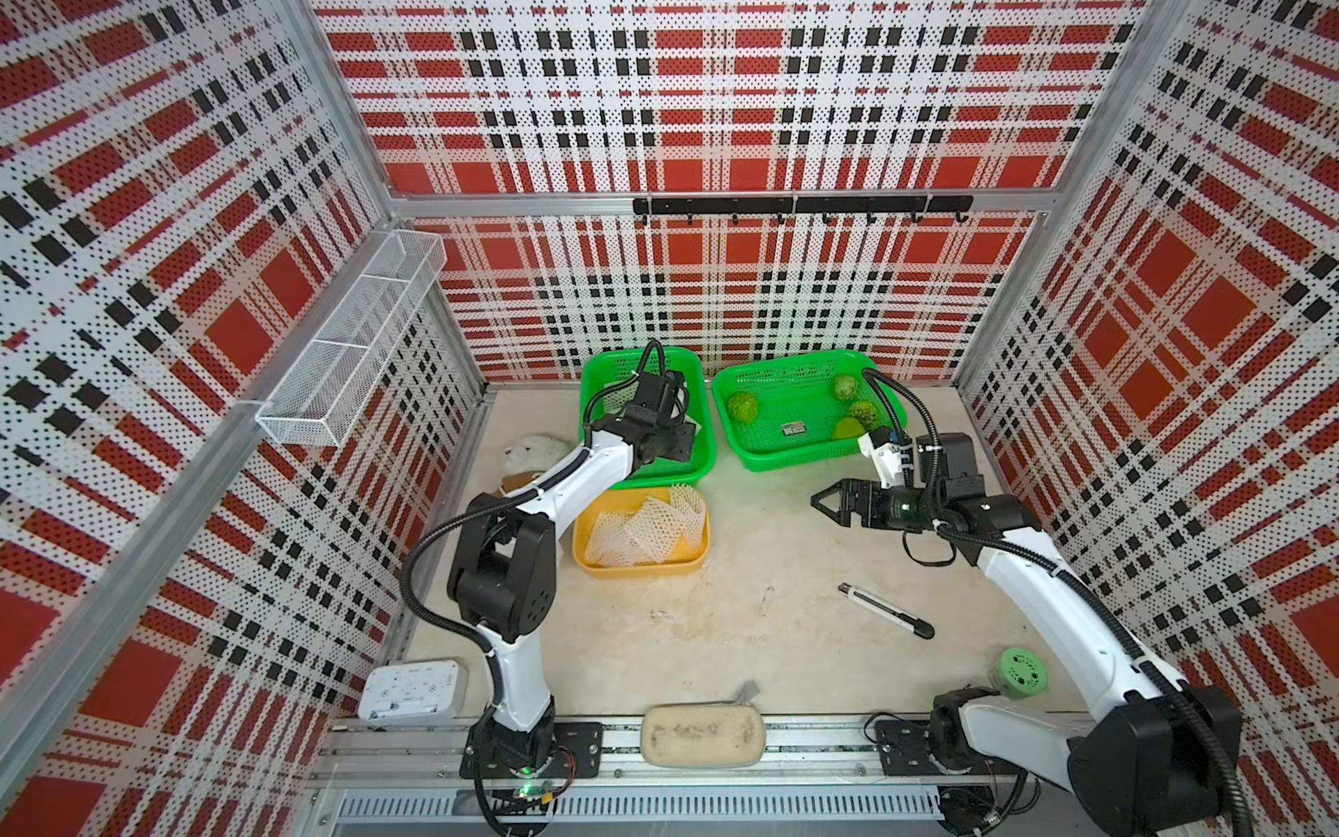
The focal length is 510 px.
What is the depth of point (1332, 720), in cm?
54.4
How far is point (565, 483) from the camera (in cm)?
56.5
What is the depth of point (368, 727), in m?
0.781
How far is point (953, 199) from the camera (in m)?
0.884
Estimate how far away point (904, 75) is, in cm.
78.0
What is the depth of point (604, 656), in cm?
84.0
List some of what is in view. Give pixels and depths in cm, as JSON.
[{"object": "beige sponge block", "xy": [683, 734], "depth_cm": 72.6}, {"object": "black pen tool", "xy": [902, 616], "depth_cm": 86.8}, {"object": "black hook rail", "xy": [957, 206], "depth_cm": 90.0}, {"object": "white power strip", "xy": [432, 690], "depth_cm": 76.8}]
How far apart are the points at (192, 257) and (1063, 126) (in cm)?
123.4
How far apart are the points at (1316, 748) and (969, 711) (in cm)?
34.9
